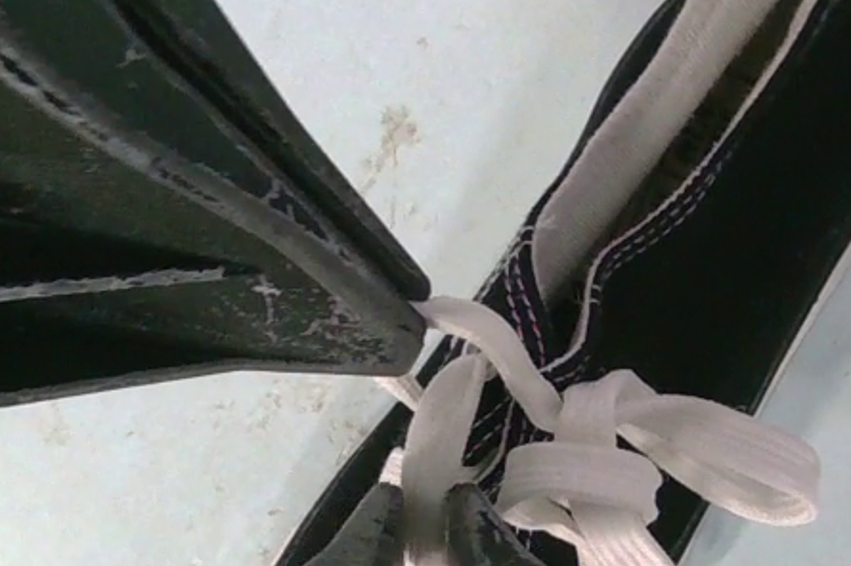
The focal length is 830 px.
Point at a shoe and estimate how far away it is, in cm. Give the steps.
Pixel: (679, 249)
Opposite edges: (507, 252), (813, 498)
Apparent size = √((813 − 507)² + (498 − 252)²) = 393 px
Real size ≈ 7.2 cm
Depth = focal length × real size ÷ apparent size = 830 × 7.2 ÷ 393 = 15.2 cm
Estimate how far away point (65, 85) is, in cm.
7.6
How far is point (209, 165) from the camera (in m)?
0.09
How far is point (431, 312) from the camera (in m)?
0.13
